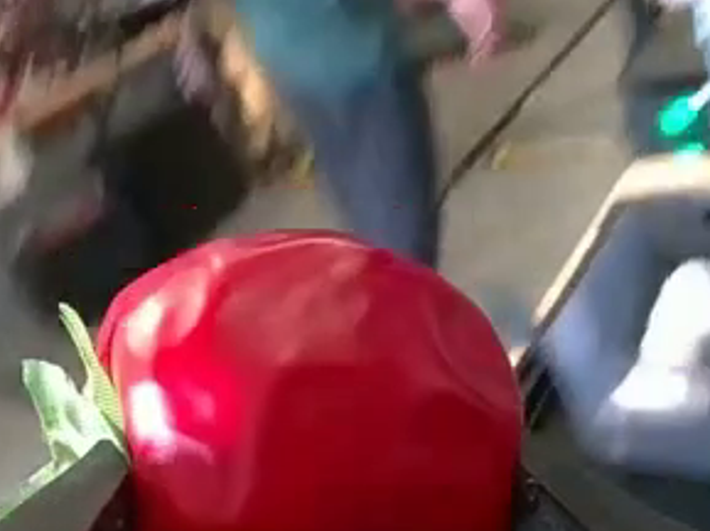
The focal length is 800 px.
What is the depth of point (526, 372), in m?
0.526
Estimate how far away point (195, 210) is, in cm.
364.6
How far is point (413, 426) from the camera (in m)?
0.091
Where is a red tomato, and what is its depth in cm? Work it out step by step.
Position in the image: (310, 369)
Edge pixels: (133, 492), (516, 452)
Span in pixels = √((516 - 133)² + (492 - 452)²) = 385 px
True span ≈ 4.6 cm
Depth = focal length · true span / span in pixels = 800 · 4.6 / 385 = 9.6 cm
